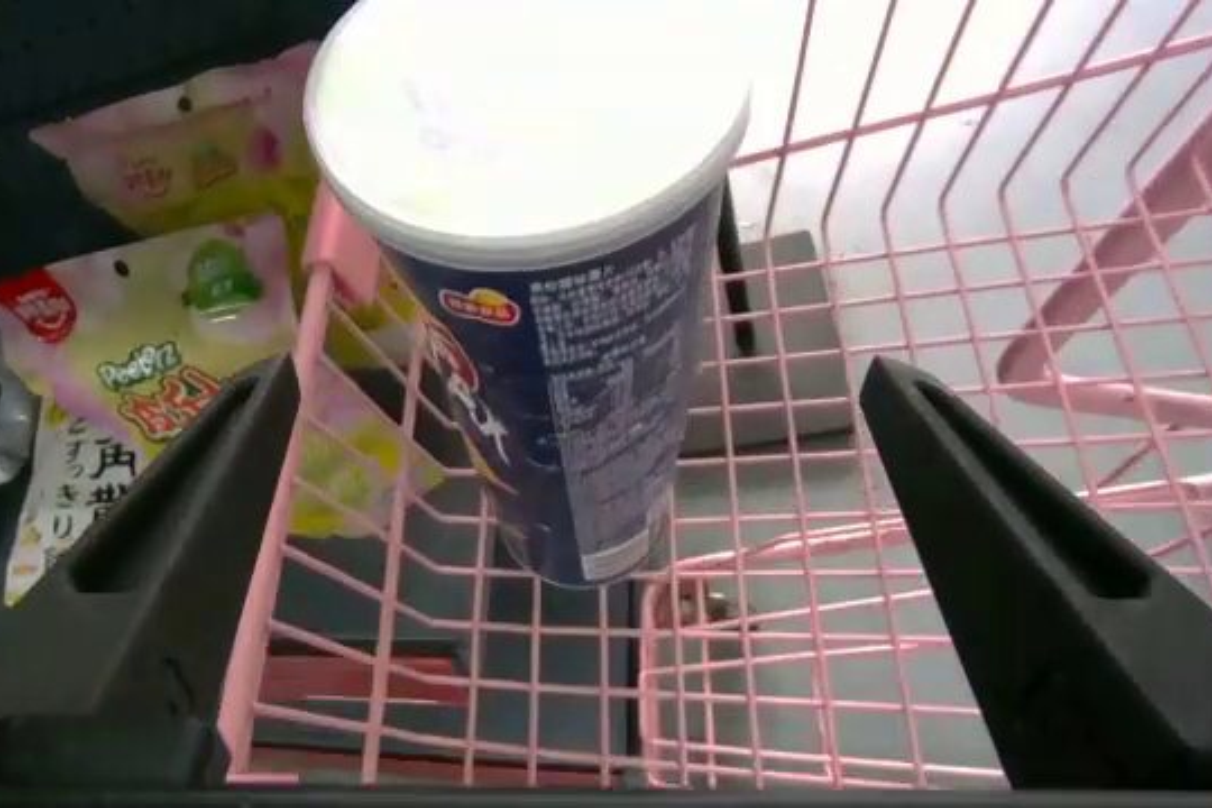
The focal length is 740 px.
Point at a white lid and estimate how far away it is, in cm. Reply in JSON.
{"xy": [526, 122], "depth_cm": 10.6}
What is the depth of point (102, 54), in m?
0.338
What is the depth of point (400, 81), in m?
0.111
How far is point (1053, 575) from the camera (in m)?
0.074
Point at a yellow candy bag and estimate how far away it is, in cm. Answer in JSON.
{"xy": [131, 324], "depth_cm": 33.2}
